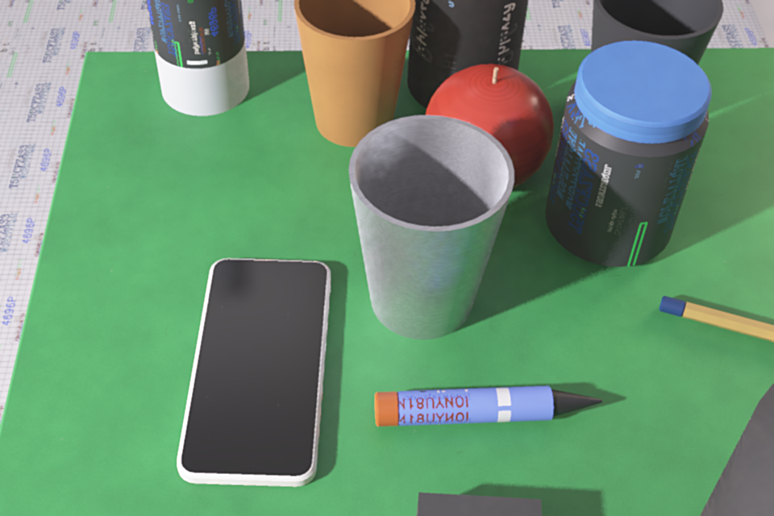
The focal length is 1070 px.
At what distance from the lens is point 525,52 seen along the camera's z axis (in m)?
0.774

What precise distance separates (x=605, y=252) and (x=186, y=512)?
27.8 cm

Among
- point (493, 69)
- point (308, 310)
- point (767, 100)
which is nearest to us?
point (308, 310)

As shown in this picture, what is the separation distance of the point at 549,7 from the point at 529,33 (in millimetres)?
101

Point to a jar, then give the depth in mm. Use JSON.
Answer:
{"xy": [626, 152], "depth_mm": 567}

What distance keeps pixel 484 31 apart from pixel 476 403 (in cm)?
24.7

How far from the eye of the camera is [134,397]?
0.572 m

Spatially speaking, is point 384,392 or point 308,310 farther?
point 308,310

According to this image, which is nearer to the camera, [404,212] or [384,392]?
[384,392]

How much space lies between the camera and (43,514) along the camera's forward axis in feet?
1.726

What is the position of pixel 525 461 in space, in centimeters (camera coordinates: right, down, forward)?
(7.1, 10.5, 55.2)

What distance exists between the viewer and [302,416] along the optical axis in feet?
1.829

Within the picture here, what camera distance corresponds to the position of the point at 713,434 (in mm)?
566

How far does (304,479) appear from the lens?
0.535 m

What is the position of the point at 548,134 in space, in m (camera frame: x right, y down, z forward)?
(0.098, -0.075, 0.645)

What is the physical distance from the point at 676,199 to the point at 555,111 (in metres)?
0.152

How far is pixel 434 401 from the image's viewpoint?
554 millimetres

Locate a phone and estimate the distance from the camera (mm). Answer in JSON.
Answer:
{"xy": [258, 375], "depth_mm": 574}

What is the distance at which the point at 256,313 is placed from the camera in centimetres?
60.1
